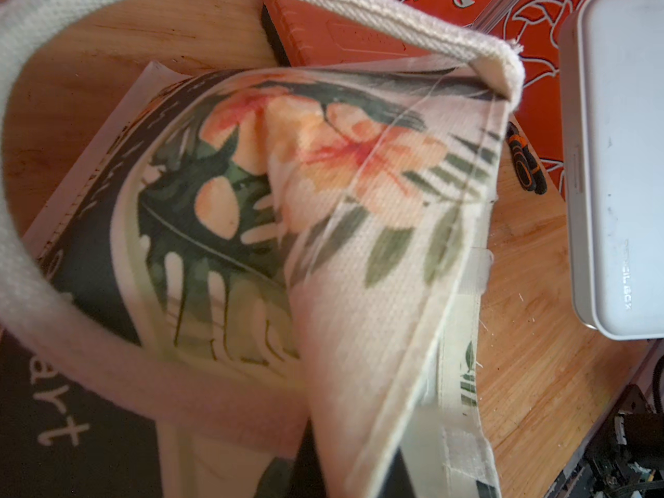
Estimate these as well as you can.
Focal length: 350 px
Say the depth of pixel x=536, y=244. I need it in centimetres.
Approximately 58.4 centimetres.
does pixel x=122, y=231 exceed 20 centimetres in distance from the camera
Nope.
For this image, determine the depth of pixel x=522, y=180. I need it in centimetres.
That's 64.4 centimetres.
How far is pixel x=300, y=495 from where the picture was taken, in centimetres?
Close to 6.4 centimetres.
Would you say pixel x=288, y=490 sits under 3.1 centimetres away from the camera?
Nope.
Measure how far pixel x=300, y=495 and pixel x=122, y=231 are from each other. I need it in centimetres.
Around 9.1 centimetres.
